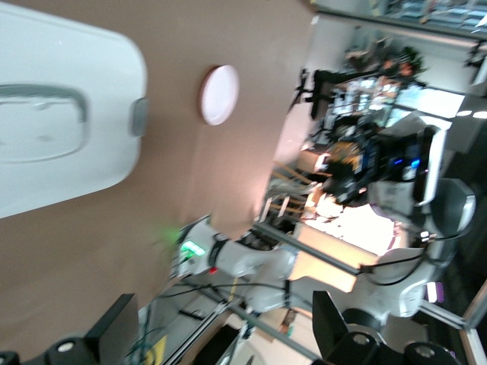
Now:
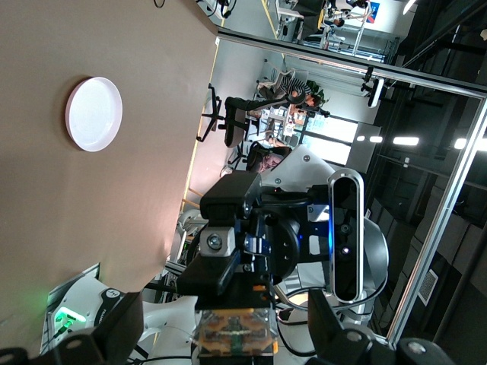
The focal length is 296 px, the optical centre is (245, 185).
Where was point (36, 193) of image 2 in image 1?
[179, 155]
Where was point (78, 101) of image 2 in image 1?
[210, 85]
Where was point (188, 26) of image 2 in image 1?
[291, 11]
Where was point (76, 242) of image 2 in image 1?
[197, 194]
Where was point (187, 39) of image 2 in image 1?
[289, 22]
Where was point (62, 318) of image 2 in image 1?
[185, 250]
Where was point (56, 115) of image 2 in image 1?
[195, 97]
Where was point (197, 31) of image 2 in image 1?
[298, 13]
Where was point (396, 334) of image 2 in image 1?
[477, 316]
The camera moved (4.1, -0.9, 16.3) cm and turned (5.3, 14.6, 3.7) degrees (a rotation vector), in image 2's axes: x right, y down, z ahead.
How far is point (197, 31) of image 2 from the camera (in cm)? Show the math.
Match in image 1: (298, 13)
Lens distortion: small
Corrected for the turn = (298, 13) rotated by (-5.3, -14.6, -3.7) degrees = (212, 49)
Parallax in y = 49 − 31 = 18 px
Pixels from centre = 49 − 185 = -136 px
Depth = (focal length × move down − pixels from centre × move ahead) / parallax = (296 × (-0.9) − (-136) × 16.3) / 18 = (-266.4 − (-2216.8)) / 18 = 1950.4 / 18 = 108.4 cm
